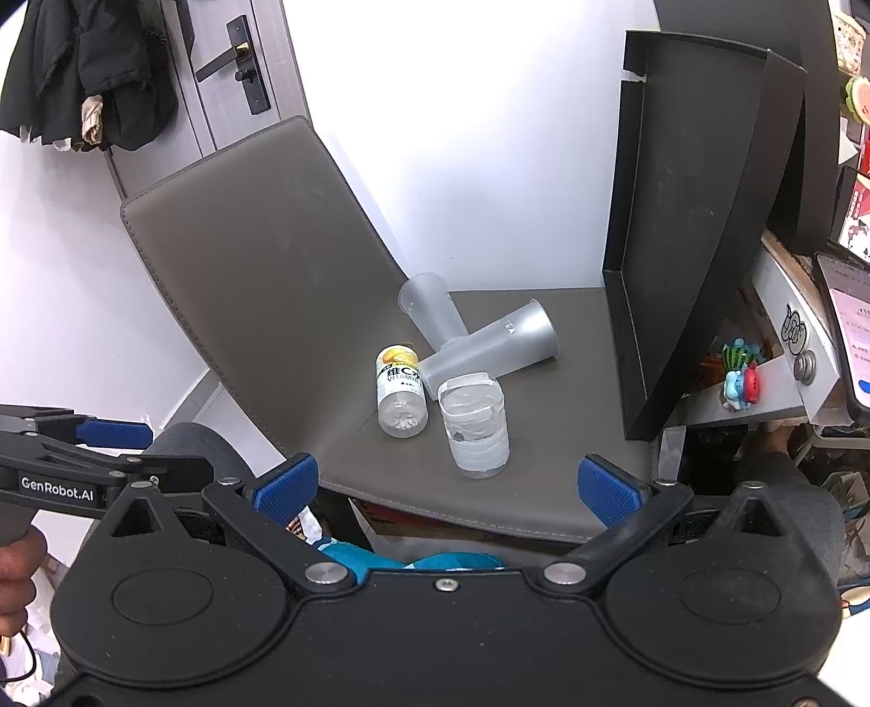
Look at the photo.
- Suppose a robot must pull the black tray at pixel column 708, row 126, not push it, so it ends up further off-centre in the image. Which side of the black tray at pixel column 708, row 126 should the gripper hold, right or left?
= right
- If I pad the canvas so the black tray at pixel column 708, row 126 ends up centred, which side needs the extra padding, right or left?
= right
